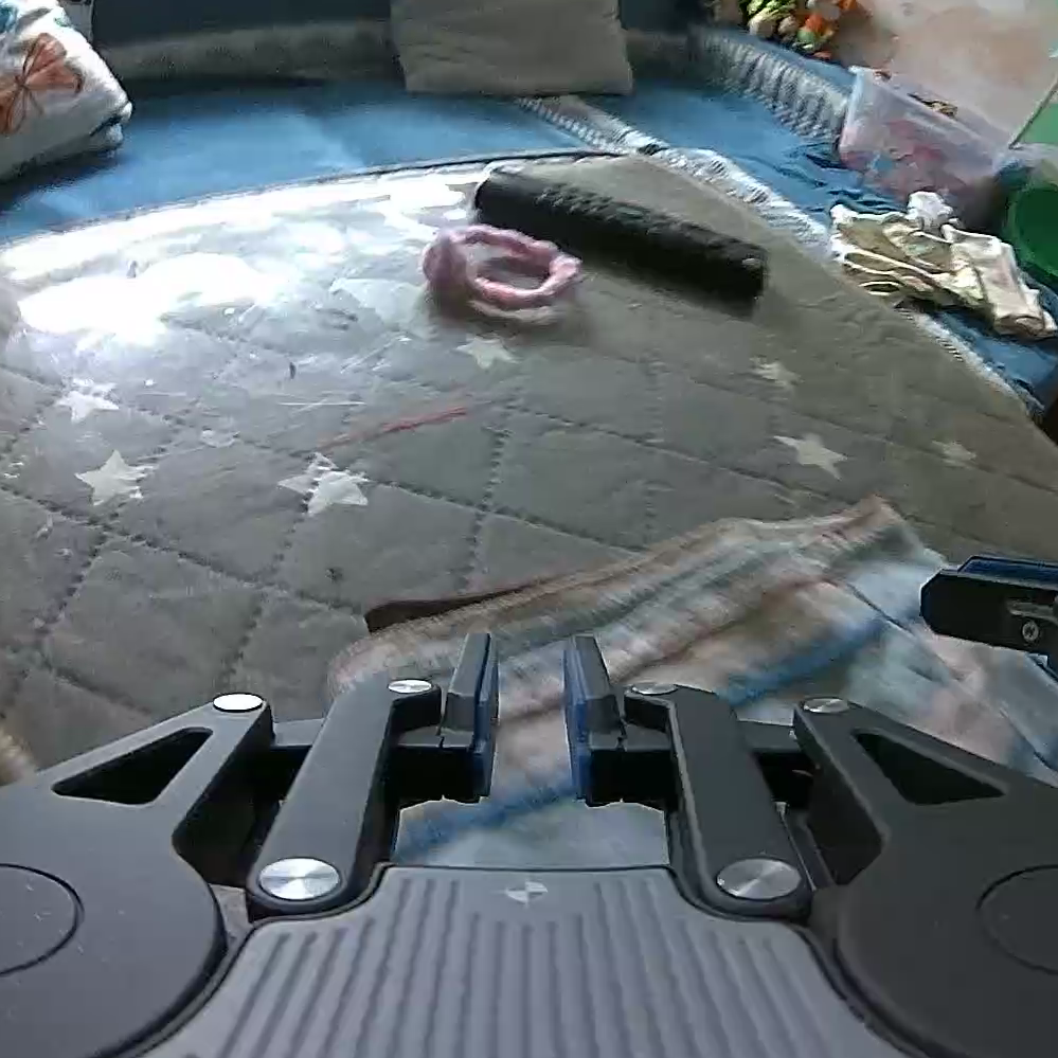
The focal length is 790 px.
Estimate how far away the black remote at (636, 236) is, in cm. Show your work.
Physical size: about 16.6 cm
Edge pixels: (477, 189), (764, 275)
Size in the image = sqrt((764 - 477)^2 + (275 - 189)^2) = 300 px
Depth = focal length * physical size / size in the image = 790 * 16.6 / 300 = 43.7 cm
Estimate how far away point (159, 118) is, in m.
1.26
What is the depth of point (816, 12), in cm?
173.2
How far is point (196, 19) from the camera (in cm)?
134.2
